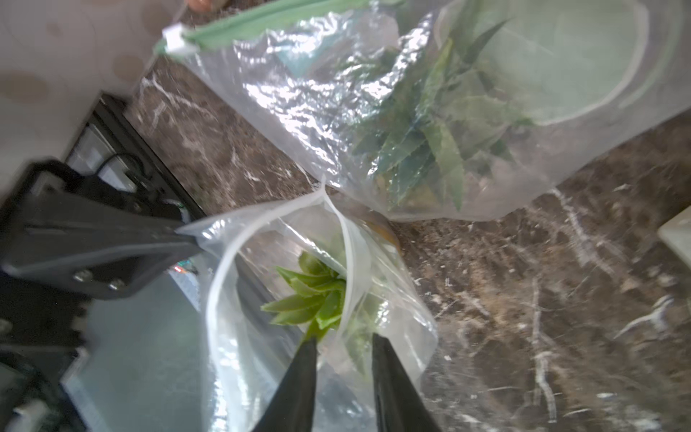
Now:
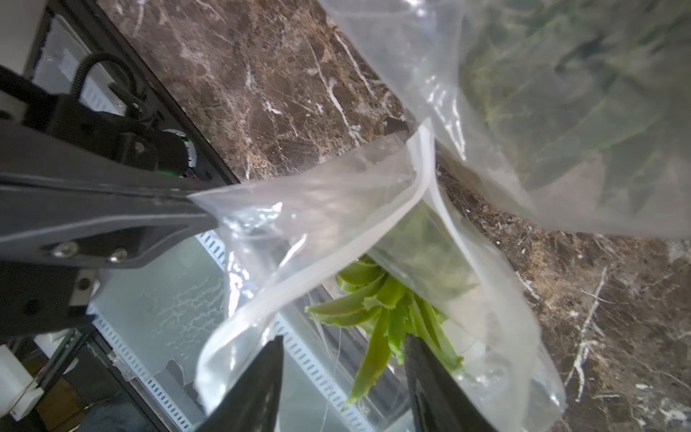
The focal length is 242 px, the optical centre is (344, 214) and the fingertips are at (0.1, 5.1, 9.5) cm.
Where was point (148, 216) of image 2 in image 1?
[148, 245]
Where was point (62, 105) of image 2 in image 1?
[87, 181]
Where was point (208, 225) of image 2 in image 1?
[189, 252]
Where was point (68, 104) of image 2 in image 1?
[92, 180]
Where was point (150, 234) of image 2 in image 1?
[142, 265]
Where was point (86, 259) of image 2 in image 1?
[95, 284]
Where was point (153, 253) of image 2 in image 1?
[142, 281]
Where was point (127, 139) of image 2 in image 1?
[129, 200]
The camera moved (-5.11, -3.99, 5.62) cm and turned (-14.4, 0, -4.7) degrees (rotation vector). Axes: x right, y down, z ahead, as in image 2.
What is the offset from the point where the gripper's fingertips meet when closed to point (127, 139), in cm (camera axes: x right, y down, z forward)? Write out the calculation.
In image 1: (129, 200)
Lens distortion: small, but non-square pixels can throw off triangulation
Depth by eye: about 14.1 cm
Right of the camera: about -12.6 cm
Down from the camera: about -4.1 cm
Offset = (right, down, depth) - fingertips = (-12.6, -4.1, 14.1) - (0.1, 5.1, 9.5) = (-12.7, -9.2, 4.6) cm
Between the fingers? no
